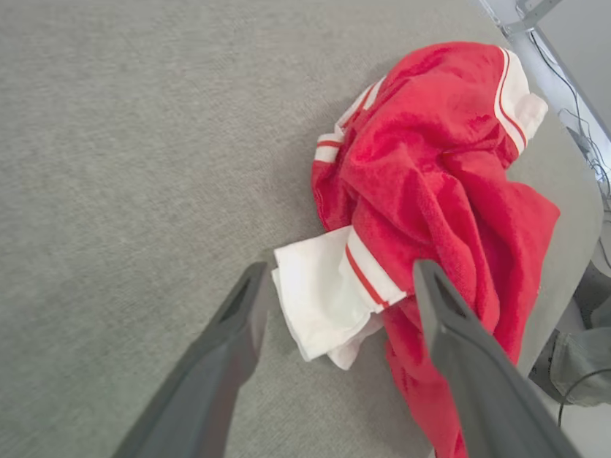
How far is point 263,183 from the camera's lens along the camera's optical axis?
8.67 inches

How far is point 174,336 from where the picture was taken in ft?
0.58

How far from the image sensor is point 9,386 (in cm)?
15.0

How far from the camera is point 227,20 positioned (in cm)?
25.7

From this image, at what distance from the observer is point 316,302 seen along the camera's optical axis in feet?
0.63

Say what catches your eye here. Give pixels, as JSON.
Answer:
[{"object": "garment", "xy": [437, 171]}]

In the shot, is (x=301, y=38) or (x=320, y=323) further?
(x=301, y=38)

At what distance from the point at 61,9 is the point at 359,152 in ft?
0.64

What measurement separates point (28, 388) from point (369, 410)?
161mm

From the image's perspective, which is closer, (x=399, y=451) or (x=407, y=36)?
(x=399, y=451)

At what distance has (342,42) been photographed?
0.977 ft

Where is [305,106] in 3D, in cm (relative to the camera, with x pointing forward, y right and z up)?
(25.3, 0.0, 8.8)

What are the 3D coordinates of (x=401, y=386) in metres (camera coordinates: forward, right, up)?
(0.206, 0.055, -0.091)

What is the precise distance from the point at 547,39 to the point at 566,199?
1.27m

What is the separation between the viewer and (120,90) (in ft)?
0.68

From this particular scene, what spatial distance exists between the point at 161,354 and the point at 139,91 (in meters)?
0.14

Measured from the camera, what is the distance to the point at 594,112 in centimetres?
116.0
